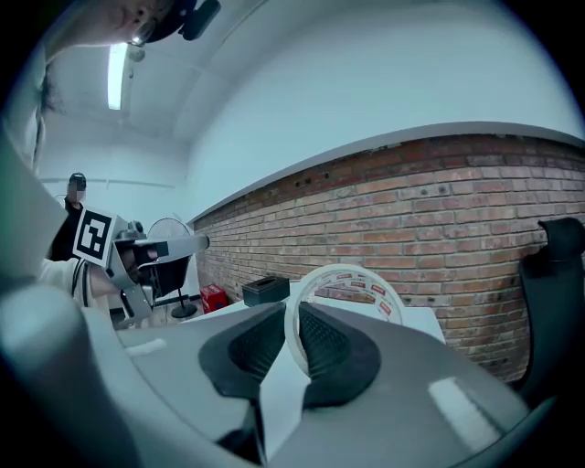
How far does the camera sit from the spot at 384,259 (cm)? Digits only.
58.0
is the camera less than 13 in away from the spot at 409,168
No.
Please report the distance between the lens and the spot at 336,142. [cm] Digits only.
57.4
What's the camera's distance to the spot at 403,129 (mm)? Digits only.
396
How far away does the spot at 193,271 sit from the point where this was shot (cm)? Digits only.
227.6
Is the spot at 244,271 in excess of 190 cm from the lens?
No.
